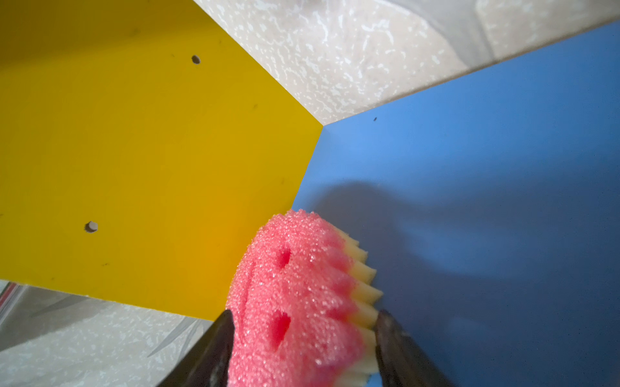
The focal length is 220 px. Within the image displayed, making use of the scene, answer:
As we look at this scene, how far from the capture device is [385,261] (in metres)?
0.118

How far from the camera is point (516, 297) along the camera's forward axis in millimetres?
77

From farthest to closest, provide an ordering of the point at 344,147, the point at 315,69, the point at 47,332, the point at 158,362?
1. the point at 158,362
2. the point at 47,332
3. the point at 315,69
4. the point at 344,147

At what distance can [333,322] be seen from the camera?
0.092m

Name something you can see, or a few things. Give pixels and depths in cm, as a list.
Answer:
- round pink smiley sponge (294, 295): 10.8 cm

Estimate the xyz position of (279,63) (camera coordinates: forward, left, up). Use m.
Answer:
(0.322, 0.033, 0.182)

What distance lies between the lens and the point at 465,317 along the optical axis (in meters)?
0.084

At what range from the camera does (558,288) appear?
0.070m

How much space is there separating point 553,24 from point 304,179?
0.702 feet

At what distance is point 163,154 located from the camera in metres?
0.153

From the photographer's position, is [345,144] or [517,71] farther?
[345,144]

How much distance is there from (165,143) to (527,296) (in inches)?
7.95

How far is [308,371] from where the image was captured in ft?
0.288

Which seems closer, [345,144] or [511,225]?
[511,225]

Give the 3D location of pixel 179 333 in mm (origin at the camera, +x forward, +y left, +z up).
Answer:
(474, 265, -283)

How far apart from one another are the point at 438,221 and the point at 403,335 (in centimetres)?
5.6

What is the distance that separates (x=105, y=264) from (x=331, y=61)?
29.1 cm

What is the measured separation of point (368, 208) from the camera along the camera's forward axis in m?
0.143
